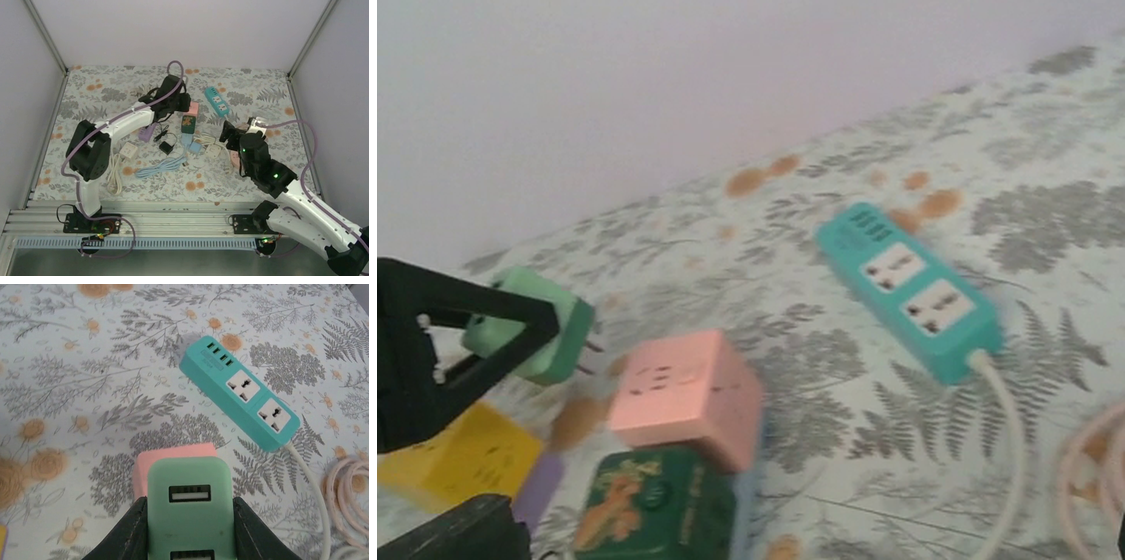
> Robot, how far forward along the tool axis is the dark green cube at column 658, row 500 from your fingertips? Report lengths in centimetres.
roughly 16.2 centimetres
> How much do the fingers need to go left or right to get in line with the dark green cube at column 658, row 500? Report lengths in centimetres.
left by 8.3 centimetres
